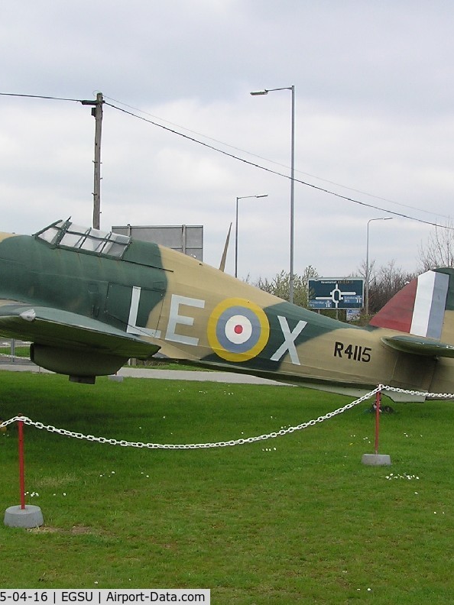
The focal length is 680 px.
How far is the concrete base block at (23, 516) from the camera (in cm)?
522.7
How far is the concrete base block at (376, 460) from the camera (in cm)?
725.8
